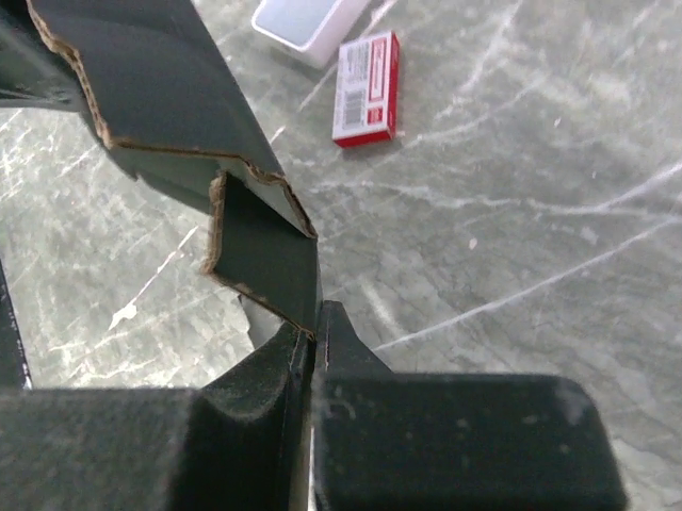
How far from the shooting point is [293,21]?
1.047 ft

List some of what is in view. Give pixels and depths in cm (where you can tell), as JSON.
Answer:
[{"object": "paper box", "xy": [157, 96]}, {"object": "white tray", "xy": [306, 23], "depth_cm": 31.3}]

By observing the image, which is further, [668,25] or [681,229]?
[668,25]

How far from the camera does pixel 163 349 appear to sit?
33.5 cm

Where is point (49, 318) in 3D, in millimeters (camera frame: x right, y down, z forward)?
(-264, 57, 415)

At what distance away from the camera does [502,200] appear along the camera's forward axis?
241mm

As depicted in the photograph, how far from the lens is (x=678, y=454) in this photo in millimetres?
183

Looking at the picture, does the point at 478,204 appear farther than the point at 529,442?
Yes

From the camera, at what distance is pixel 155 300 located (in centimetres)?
35.2

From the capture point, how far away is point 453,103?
0.269m

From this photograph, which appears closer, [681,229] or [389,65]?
[681,229]

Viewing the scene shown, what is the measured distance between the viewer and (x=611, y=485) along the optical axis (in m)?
0.030

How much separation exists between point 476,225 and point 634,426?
0.375ft

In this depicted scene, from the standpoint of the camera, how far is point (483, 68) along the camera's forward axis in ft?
0.871

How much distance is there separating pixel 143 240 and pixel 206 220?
69mm

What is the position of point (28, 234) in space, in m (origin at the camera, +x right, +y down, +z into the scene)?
(-0.321, -0.021, 0.469)

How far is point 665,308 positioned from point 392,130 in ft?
0.548

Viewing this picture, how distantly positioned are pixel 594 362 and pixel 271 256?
0.169m
